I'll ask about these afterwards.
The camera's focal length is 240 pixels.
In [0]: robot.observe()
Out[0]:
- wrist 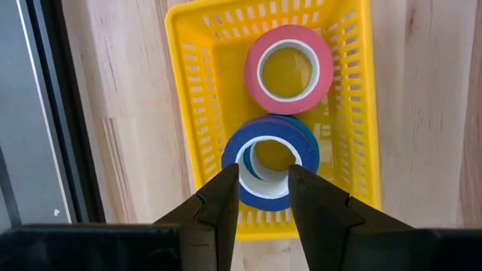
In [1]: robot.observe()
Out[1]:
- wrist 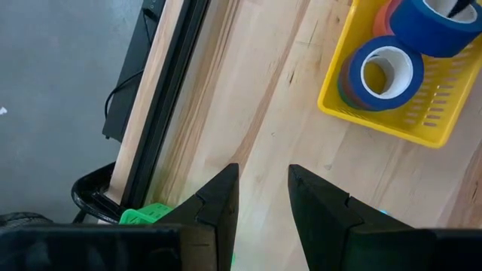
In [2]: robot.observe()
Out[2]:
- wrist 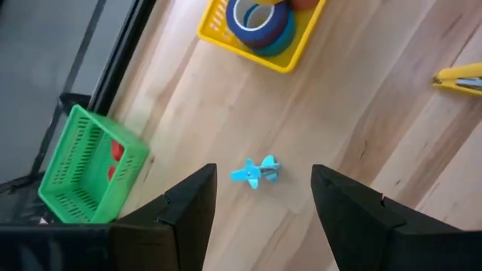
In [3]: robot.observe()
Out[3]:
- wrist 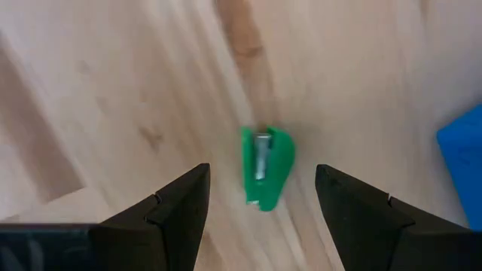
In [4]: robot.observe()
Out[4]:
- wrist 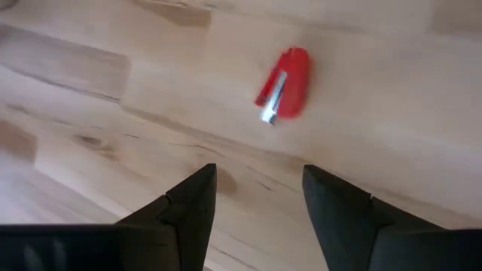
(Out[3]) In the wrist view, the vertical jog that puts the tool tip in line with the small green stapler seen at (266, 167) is 4 mm up.
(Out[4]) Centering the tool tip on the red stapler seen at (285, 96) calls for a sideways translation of 14 mm to the right.
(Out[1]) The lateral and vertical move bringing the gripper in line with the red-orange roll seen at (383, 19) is 116 mm to the right and 82 mm up.
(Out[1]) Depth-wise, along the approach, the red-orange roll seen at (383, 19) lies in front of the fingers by 144 mm.
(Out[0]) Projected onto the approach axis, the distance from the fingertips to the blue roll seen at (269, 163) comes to 85 mm.
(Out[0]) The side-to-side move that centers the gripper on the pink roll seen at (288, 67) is 25 mm to the right.
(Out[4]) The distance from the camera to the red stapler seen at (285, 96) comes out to 140 mm.
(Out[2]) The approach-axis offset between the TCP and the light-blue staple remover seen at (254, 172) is 129 mm.
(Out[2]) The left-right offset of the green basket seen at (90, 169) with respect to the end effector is 256 mm to the left.
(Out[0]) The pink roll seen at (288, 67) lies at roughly 189 mm from the camera.
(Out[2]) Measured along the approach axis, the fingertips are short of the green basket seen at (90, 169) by 250 mm.
